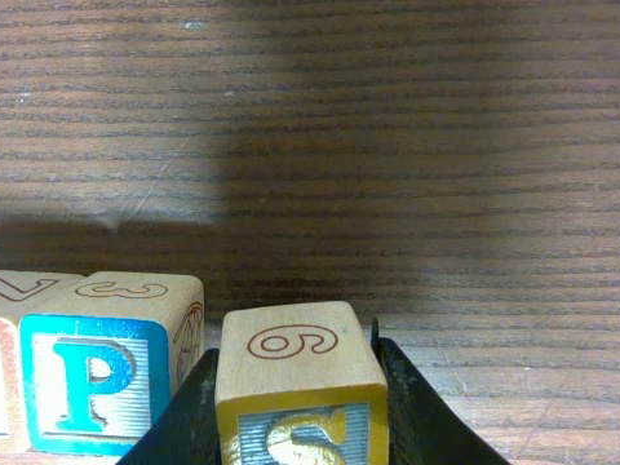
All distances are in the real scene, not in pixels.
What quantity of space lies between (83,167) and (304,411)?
0.259 ft

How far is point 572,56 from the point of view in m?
0.10

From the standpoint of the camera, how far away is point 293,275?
4.26 inches

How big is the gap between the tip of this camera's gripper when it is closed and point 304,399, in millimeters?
24

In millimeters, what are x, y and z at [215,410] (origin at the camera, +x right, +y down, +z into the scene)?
(-16, 30, 70)

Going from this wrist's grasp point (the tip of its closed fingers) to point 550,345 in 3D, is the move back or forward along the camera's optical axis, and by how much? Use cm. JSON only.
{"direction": "forward", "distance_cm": 1.8}

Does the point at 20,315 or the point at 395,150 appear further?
the point at 395,150

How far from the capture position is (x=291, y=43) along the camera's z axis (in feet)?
0.32

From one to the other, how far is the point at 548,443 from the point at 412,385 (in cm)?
7.5

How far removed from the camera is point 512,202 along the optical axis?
0.348ft

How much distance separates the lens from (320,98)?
10.0cm

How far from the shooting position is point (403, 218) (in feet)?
0.35

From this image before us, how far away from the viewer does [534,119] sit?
10.2 centimetres

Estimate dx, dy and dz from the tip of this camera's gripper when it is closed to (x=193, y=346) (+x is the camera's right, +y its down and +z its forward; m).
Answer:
(-0.022, -0.008, 0.002)

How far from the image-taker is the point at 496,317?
0.11 m

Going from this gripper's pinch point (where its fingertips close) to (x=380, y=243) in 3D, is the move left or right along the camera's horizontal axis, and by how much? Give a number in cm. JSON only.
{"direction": "right", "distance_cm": 2.3}

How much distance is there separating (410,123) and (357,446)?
7.2cm

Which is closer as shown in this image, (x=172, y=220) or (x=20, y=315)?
(x=20, y=315)

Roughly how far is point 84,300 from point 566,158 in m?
0.12

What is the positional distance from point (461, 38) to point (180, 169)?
0.243 feet

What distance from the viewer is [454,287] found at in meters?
0.11

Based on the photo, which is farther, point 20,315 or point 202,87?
point 202,87

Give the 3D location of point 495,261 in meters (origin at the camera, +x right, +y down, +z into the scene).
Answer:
(0.047, 0.007, 0.109)

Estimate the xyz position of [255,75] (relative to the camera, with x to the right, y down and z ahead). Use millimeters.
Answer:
(-13, -37, 99)
